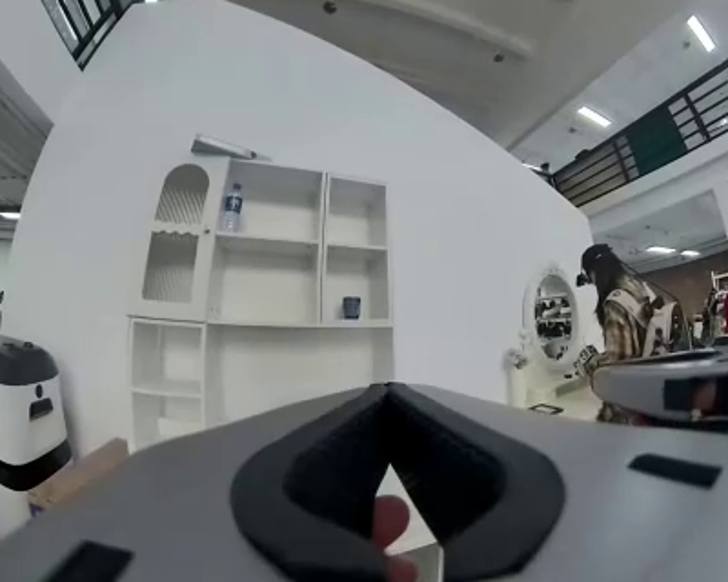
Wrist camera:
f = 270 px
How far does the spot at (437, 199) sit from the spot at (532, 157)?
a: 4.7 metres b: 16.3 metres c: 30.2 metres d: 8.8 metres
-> a
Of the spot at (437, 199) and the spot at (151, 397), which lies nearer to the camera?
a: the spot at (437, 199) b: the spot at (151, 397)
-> b
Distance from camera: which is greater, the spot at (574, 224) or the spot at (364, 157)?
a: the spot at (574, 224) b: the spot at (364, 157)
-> a
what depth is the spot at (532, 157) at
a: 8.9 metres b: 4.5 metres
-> b
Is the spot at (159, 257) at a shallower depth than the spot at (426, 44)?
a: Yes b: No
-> a
